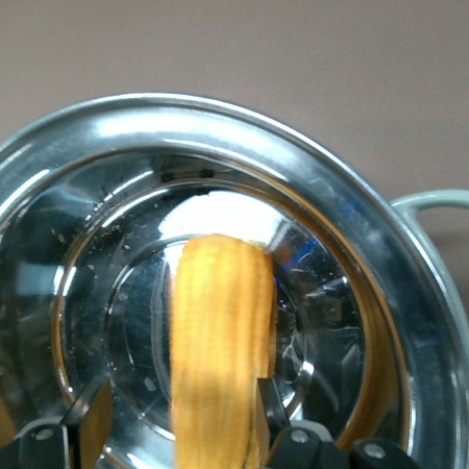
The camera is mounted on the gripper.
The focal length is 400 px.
Out of the pot at (46, 263) and the corn at (222, 332), the TCP is closer to the corn.
